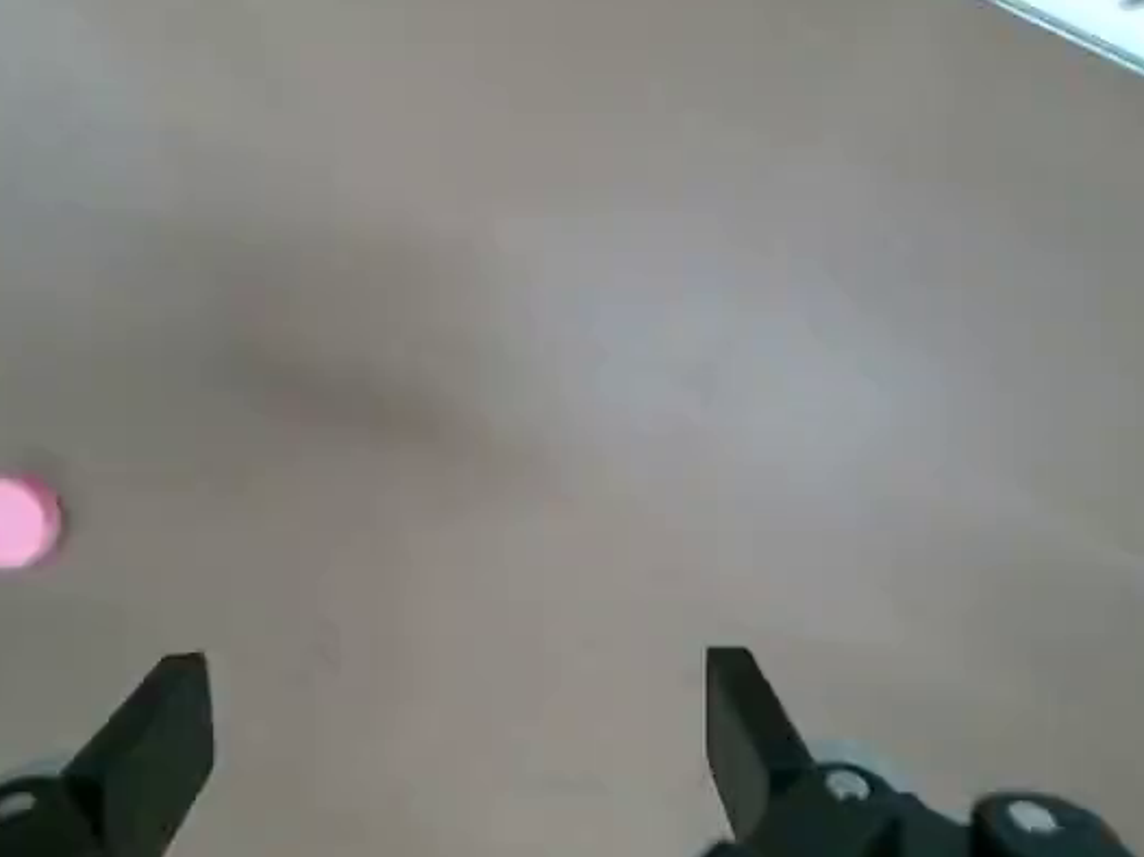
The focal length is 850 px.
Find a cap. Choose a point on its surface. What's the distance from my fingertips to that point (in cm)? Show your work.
Where the fingertips would meet: at (465, 655), depth ≈ 15.6 cm
Cap: at (9, 520), depth ≈ 37.3 cm
Forward = object depth − fingertip depth = 37.3 − 15.6 = 21.7 cm
Right of the fingertips ≈ -21.5 cm
Down from the fingertips ≈ 1.7 cm
Distance = √(forward² + right² + down²) = √(21.7² + (-21.5)² + 1.7²) = 30.6 cm
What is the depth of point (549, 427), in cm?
38.8
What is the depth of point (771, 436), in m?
0.391
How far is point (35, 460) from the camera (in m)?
0.383
